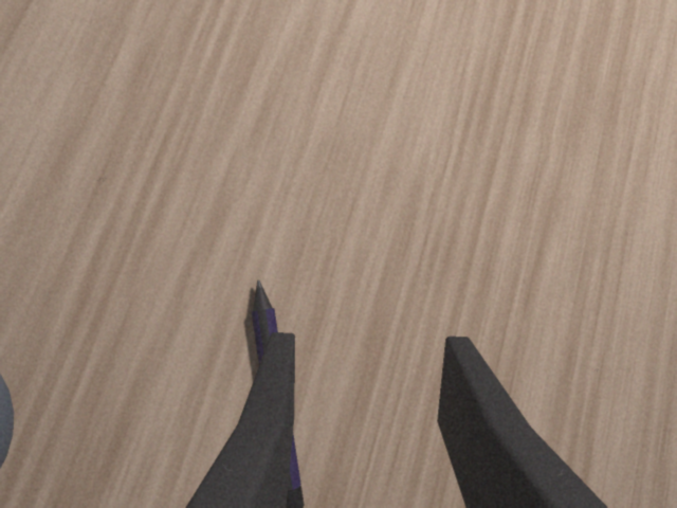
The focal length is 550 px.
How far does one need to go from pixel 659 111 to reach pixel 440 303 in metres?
0.183

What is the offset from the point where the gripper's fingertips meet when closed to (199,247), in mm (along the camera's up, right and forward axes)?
(28, -59, 100)

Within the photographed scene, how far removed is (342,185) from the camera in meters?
0.234

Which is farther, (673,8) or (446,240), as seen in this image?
(673,8)

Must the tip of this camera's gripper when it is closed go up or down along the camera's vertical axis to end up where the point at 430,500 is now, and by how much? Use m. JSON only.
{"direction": "down", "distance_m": 0.078}

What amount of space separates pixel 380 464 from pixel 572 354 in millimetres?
112

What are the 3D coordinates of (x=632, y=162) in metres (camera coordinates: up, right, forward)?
(0.050, 0.159, 0.297)

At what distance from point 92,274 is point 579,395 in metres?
0.223

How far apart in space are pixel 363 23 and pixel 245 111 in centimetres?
7.2

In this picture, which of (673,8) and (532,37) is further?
(673,8)

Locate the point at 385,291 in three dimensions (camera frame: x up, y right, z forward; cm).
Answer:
(-1.6, 2.0, 23.5)

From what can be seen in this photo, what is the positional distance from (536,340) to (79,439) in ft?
0.647

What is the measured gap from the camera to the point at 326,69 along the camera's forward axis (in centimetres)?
23.9

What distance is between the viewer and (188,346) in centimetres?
20.3

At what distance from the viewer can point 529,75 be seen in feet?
0.916

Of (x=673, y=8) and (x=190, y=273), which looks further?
(x=673, y=8)

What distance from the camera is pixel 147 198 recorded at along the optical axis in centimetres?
20.5

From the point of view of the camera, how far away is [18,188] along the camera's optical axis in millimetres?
190

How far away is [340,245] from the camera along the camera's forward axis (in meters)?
0.230

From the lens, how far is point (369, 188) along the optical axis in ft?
0.782

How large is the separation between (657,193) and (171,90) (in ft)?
0.845

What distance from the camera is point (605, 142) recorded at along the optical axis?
0.958 ft

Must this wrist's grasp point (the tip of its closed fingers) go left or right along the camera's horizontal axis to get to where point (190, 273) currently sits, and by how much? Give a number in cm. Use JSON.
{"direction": "left", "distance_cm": 6.2}

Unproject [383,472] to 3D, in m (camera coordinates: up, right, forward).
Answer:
(-0.089, 0.018, 0.224)

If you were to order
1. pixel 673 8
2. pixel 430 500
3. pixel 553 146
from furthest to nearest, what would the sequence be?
pixel 673 8
pixel 553 146
pixel 430 500

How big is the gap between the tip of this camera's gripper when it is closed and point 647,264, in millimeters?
242

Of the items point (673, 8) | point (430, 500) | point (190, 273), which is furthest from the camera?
point (673, 8)
